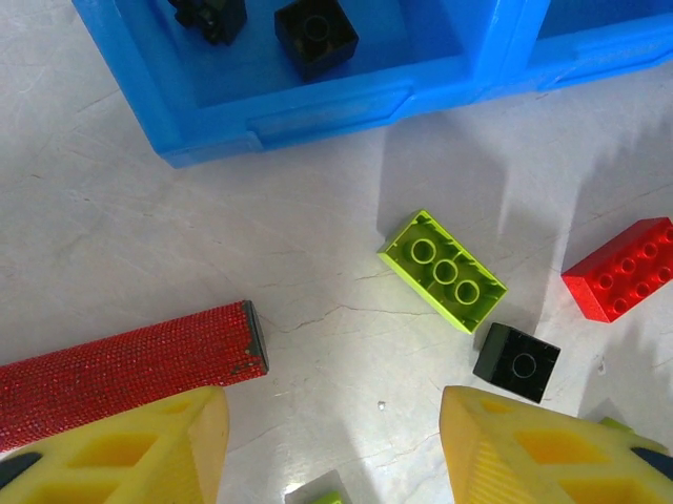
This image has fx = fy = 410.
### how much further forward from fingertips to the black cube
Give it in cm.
10.1 cm

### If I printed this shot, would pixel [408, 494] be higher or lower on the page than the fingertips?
Lower

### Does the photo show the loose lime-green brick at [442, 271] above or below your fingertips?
Above

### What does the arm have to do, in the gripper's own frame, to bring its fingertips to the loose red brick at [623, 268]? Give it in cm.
Right 16.2 cm / down 3.5 cm / forward 13.2 cm

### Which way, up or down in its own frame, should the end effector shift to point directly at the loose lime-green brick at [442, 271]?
Down

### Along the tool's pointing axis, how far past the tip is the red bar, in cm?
7.4 cm

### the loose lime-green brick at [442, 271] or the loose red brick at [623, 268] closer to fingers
The loose lime-green brick

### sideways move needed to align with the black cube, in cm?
Right 9.8 cm

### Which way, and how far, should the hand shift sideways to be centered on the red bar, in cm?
Left 9.1 cm

